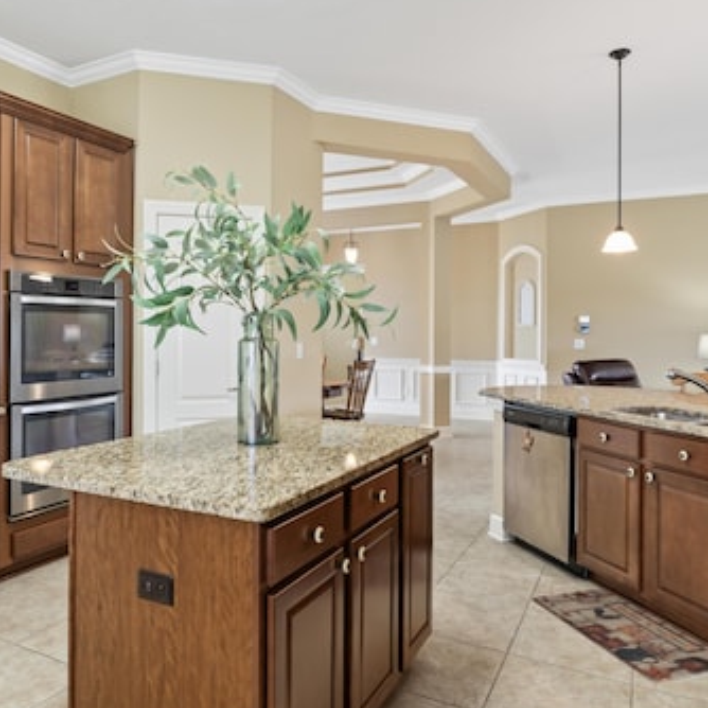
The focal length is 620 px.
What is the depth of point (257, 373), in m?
1.931
